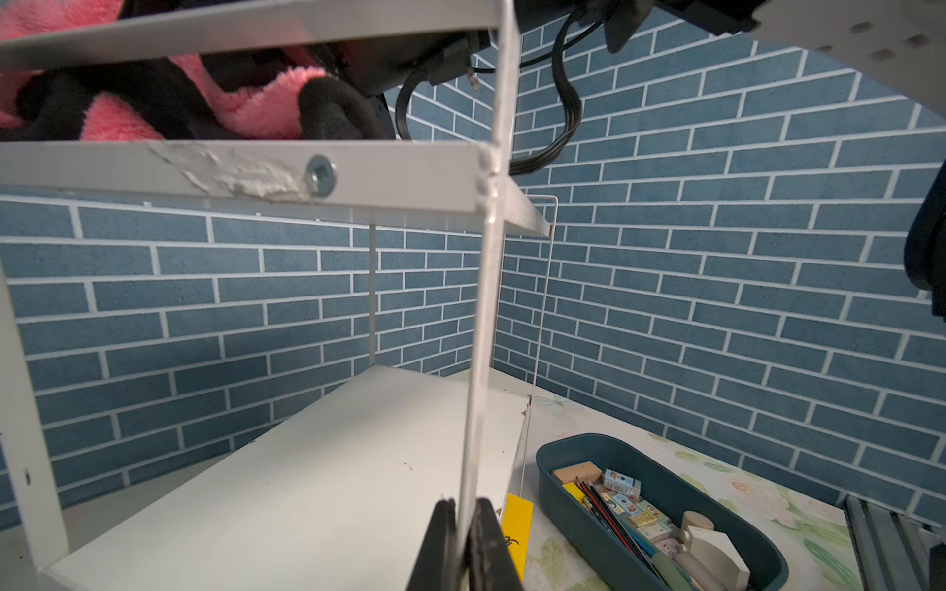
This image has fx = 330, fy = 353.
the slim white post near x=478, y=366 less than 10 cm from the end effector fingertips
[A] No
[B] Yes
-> B
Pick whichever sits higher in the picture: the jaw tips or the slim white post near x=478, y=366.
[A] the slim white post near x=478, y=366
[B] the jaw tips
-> A
